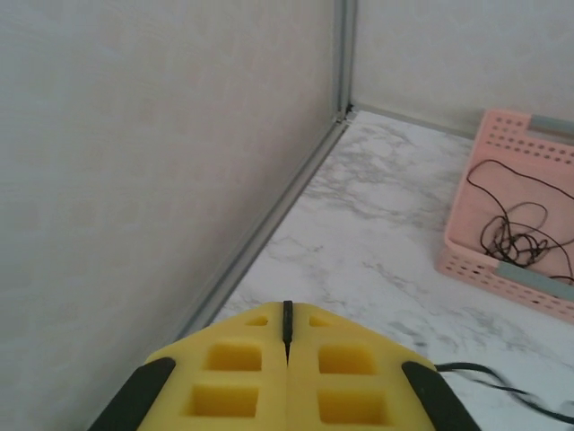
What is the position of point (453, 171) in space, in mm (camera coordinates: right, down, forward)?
(286, -74, 593)

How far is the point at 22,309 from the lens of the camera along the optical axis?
0.281m

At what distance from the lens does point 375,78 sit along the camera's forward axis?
2.262 feet

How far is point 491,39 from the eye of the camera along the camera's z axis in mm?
534

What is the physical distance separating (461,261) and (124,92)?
0.416 meters

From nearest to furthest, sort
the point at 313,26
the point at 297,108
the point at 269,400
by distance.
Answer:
the point at 269,400, the point at 313,26, the point at 297,108

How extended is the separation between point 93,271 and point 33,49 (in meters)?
0.196

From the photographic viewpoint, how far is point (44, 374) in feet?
1.068

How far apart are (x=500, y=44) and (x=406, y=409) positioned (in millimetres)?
642

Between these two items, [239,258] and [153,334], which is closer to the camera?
[153,334]

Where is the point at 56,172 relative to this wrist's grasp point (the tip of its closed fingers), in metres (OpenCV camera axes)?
(-0.176, -0.062, 0.169)

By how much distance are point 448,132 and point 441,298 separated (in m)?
0.342

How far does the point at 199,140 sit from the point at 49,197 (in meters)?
0.176

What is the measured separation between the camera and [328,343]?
0.235 feet

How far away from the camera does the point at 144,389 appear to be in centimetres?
5.7

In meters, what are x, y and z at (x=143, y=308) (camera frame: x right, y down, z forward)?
(-0.173, 0.113, 0.422)

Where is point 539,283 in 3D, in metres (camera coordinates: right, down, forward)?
(0.280, 0.075, 0.381)

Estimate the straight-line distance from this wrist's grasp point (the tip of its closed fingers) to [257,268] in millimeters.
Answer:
425

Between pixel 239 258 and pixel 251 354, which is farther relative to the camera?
pixel 239 258

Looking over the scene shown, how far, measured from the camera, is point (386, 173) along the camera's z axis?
23.79 inches

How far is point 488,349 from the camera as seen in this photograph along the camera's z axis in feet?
1.369

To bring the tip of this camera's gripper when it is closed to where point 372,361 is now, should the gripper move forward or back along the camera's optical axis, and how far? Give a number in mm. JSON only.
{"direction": "back", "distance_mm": 27}

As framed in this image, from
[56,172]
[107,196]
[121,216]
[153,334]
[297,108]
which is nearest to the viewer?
[56,172]

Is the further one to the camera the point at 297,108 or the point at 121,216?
the point at 297,108

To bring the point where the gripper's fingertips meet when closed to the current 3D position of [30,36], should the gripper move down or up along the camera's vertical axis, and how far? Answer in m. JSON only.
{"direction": "up", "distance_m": 0.142}

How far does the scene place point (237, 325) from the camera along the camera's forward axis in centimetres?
7.8

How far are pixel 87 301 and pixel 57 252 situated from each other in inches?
2.79
